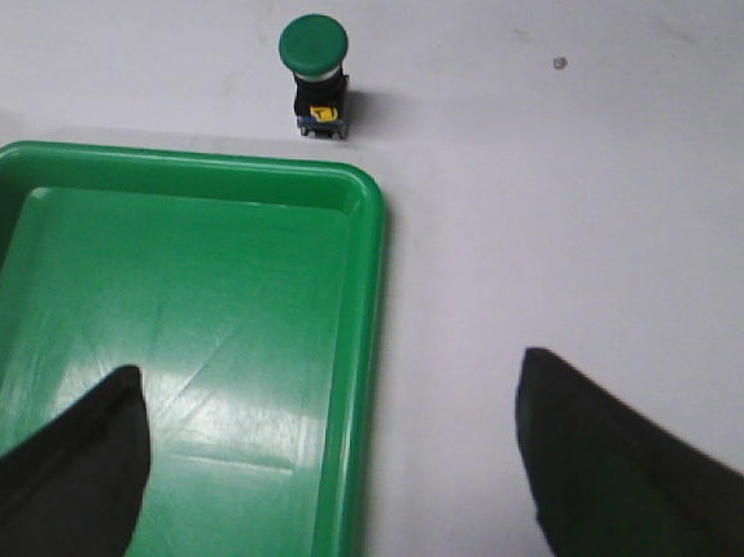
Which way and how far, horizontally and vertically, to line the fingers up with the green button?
0.5 inches left, then 1.7 inches up

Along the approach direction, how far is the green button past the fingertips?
10.2 inches

